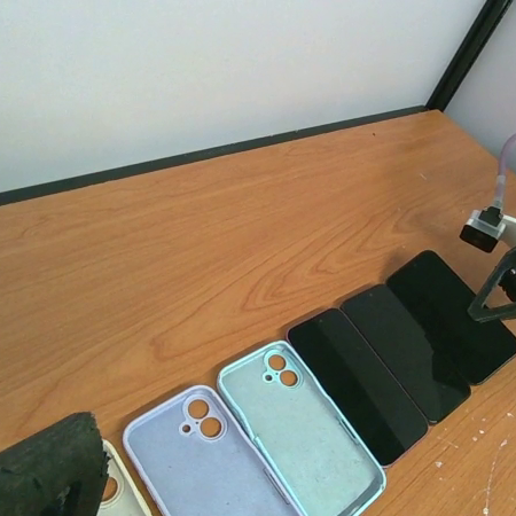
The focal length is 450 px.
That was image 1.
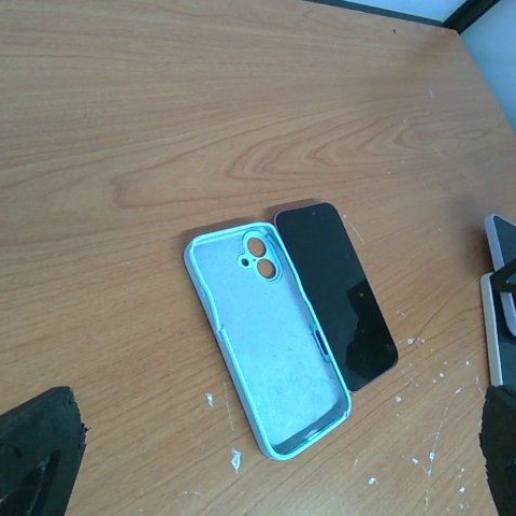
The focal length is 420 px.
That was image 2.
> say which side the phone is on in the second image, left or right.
right
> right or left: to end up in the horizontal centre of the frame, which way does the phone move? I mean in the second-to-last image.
left
